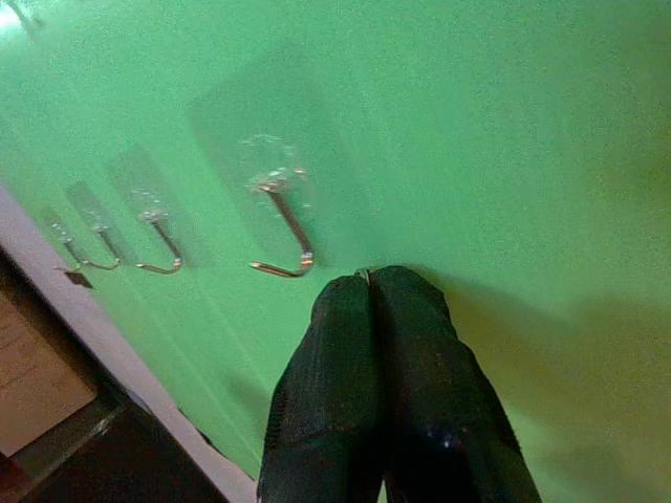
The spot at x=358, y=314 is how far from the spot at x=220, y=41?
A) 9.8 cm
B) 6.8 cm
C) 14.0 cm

B)

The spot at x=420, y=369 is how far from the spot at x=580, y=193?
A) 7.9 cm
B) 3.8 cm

B)

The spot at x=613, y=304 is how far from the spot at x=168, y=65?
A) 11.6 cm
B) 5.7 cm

A)

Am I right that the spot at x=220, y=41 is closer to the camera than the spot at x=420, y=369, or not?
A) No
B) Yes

A)

